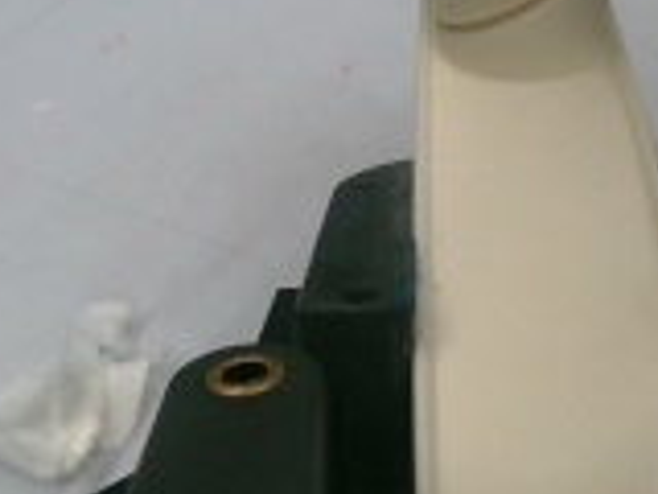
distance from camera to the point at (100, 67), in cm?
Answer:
Around 31.6 centimetres.
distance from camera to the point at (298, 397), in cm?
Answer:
Around 7.5 centimetres.
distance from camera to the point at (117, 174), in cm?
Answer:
Around 27.8 centimetres.
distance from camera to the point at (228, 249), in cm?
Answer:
Around 25.3 centimetres.
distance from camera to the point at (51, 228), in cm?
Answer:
Around 26.5 centimetres.
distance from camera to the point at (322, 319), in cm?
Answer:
Around 8.3 centimetres.
